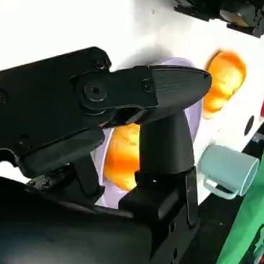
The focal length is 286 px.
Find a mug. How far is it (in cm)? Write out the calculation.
Location: (228, 170)
Opposite edges: (199, 162), (251, 182)
Size in pixels = √((251 - 199)² + (182 - 162)²) = 56 px
Physical size ≈ 10.9 cm
Distance from the camera = focal length · physical size / size in pixels = 286 · 10.9 / 56 = 55.7 cm
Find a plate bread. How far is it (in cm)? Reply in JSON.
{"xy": [121, 151], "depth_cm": 27.7}
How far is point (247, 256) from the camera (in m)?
1.17
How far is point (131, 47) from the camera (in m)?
0.27
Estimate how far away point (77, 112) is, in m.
0.07
